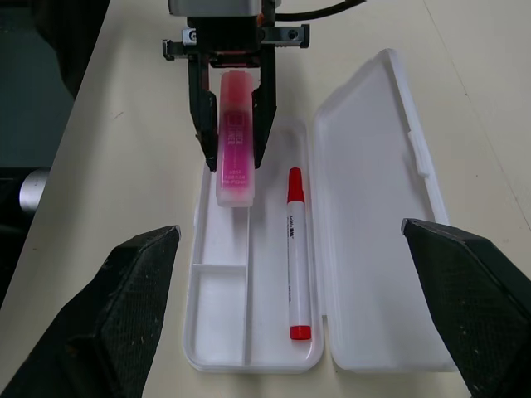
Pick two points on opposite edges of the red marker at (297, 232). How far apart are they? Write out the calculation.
Physical size ~ 12.6 cm
Edge pixels: (296, 168), (300, 339)
Size in pixels = sqrt((300 - 296)**2 + (339 - 168)**2) = 171 px
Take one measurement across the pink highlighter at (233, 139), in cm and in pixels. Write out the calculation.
Physical size ~ 2.4 cm
Edge pixels: (218, 139), (252, 139)
Size in pixels = 252 - 218 = 34 px
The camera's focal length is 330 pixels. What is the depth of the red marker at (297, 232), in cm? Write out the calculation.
Depth = focal length * physical size / size in pixels = 330 * 12.6 / 171 = 24.3 cm
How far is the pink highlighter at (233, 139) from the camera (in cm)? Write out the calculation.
Depth = focal length * physical size / size in pixels = 330 * 2.4 / 34 = 23.3 cm
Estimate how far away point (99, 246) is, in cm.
23.7
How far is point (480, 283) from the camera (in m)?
0.07
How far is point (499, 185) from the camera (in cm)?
28.3
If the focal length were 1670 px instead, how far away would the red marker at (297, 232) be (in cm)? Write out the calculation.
Depth = focal length * physical size / size in pixels = 1670 * 12.6 / 171 = 123.1 cm
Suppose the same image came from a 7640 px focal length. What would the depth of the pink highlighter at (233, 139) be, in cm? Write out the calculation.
Depth = focal length * physical size / size in pixels = 7640 * 2.4 / 34 = 539.3 cm
